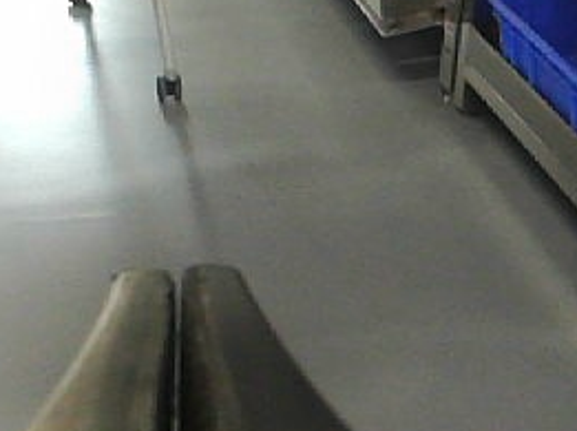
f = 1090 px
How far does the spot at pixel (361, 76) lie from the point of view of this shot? roughly 222 centimetres
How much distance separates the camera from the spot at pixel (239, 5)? roughly 251 centimetres
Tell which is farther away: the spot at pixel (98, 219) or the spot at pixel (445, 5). the spot at pixel (445, 5)
